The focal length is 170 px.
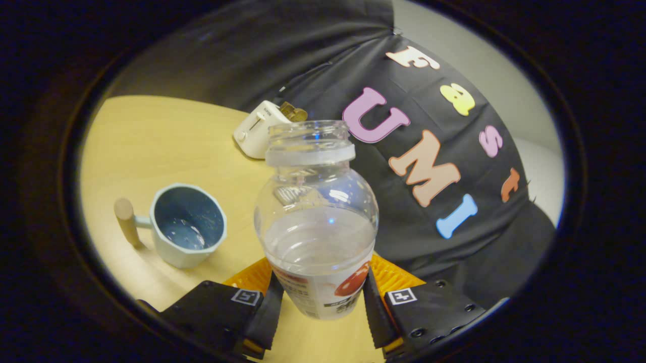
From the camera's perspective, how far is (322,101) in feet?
2.626

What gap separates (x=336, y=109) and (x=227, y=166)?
0.681 metres

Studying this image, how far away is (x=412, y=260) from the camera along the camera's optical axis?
73.7 cm

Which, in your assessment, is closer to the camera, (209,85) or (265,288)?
(265,288)

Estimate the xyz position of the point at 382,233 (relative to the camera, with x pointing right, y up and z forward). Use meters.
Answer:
(0.285, -0.266, 0.784)

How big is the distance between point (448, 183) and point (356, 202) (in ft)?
2.856

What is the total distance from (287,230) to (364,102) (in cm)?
90.3

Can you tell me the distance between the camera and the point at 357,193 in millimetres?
81

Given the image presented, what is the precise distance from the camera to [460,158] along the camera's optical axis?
66.6 centimetres

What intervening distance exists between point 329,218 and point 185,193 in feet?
0.535

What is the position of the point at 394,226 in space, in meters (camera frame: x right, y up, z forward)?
(0.343, -0.225, 0.768)

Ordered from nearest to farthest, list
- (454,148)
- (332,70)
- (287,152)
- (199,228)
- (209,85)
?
1. (287,152)
2. (199,228)
3. (209,85)
4. (454,148)
5. (332,70)

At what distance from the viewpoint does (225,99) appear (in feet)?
1.922

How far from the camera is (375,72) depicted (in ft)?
2.367

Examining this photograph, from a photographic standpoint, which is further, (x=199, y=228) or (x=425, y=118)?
(x=425, y=118)

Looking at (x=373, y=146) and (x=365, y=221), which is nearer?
(x=365, y=221)

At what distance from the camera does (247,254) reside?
0.736ft

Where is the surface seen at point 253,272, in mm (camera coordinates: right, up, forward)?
(-53, -70, 96)

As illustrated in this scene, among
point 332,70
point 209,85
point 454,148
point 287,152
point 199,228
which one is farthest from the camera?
point 332,70

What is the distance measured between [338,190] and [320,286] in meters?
0.061

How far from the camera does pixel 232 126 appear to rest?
494mm

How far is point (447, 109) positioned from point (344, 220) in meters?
1.058

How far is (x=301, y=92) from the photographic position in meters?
0.811
